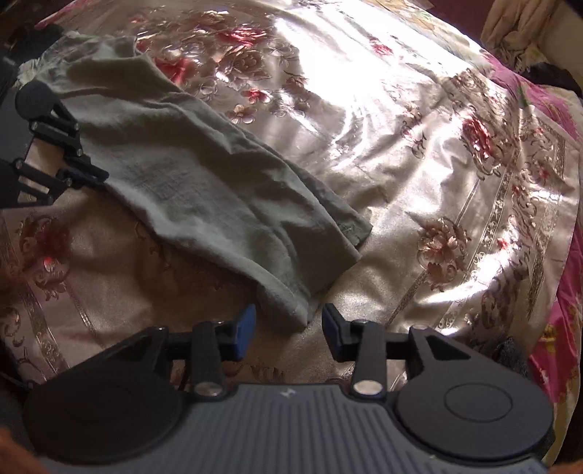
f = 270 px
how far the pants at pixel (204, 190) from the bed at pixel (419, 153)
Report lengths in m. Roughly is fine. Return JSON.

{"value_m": 0.29}

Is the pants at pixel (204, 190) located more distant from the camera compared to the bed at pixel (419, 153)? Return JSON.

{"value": false}

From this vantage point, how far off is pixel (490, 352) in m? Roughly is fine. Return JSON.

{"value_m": 0.23}

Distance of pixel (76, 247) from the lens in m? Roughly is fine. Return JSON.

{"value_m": 0.22}

